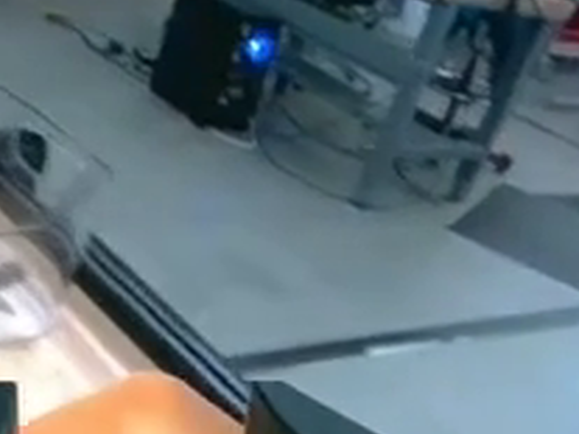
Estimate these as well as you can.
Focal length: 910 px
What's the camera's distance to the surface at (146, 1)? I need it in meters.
5.24 m
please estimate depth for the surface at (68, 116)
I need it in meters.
3.40 m
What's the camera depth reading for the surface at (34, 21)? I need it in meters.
4.46 m
